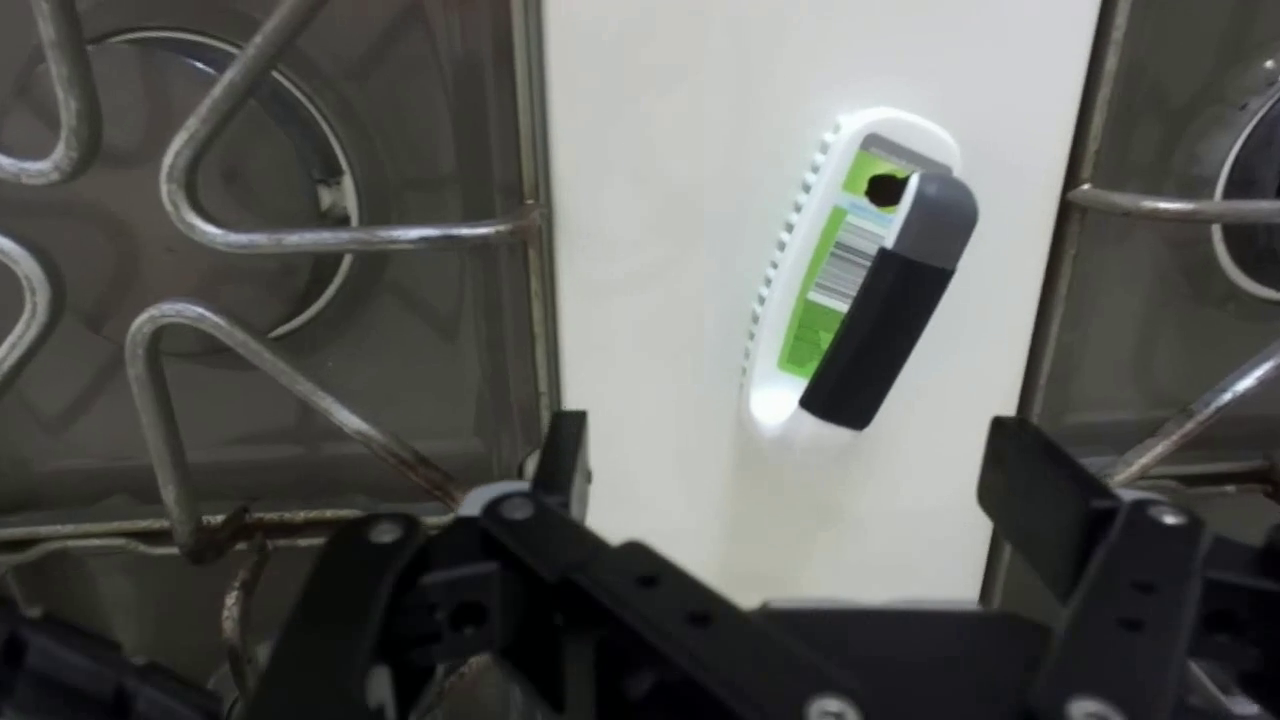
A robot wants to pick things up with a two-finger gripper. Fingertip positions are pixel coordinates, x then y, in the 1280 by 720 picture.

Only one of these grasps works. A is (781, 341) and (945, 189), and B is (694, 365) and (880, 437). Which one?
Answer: B

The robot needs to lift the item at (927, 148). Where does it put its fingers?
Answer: [[764, 252], [924, 343]]

